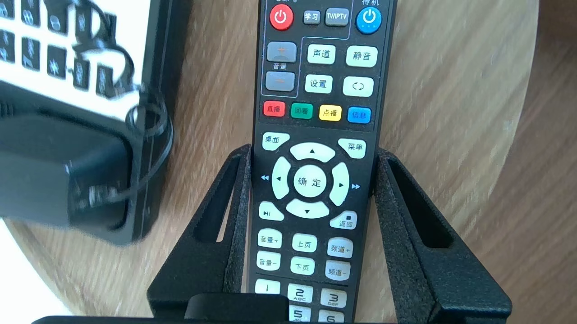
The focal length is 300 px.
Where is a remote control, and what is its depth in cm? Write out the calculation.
Pixel: (315, 90)
Edges: (253, 155), (374, 162)
Apparent size = √((374 - 253)² + (162 - 155)²) = 121 px
Real size ≈ 4.8 cm
Depth = focal length · real size / apparent size = 300 · 4.8 / 121 = 11.9 cm
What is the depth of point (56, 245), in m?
0.24
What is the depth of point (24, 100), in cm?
14.9
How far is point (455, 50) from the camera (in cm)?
12.5
